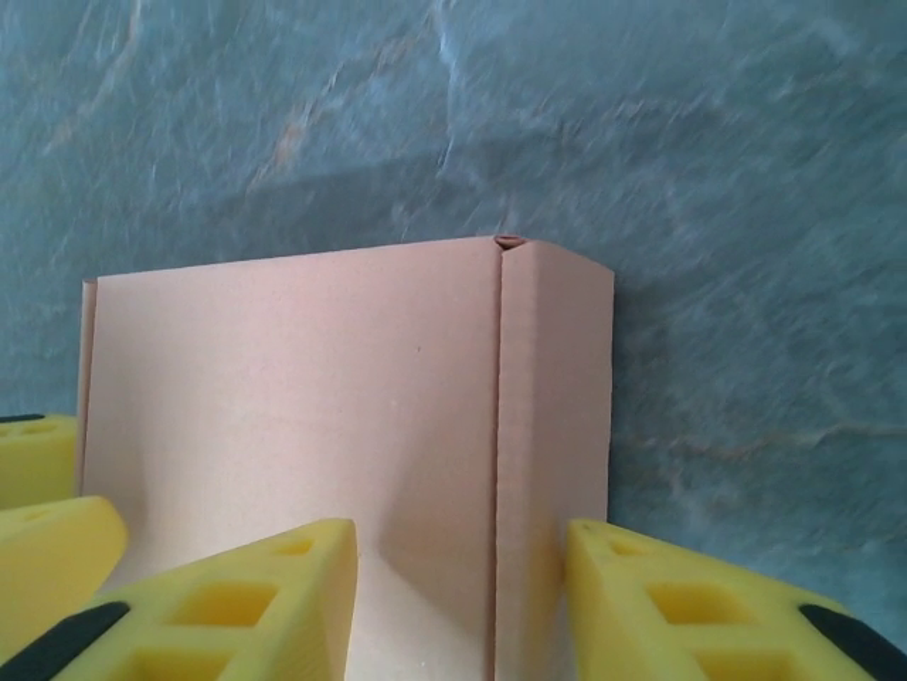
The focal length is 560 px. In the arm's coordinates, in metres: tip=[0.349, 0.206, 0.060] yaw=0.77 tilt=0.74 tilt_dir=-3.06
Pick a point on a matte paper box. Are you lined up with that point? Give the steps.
Matte paper box: at (414, 390)
Where the gripper would land if lowered straight down: (461, 544)
Gap right in the image ≈ -0.010 m
Gap up in the image ≈ 0.025 m
Image right, in the arm's axes = (cos(yaw), sin(yaw)) = (cos(0.77), sin(0.77)) = (0.718, 0.696)
Image up, in the arm's axes = (-sin(yaw), cos(yaw)) = (-0.696, 0.718)
Move = gap right × image right + gap up × image up = -0.010 × (0.718, 0.696) + 0.025 × (-0.696, 0.718) = (-0.025, 0.011) m
New position = tip + move = (0.349, 0.206) + (-0.025, 0.011) = (0.324, 0.217) m
Length of the move = √((-0.025)² + 0.011²) = 0.027 m
Lined up (within 0.02 m)? 0.027 ≥ 0.02, so no
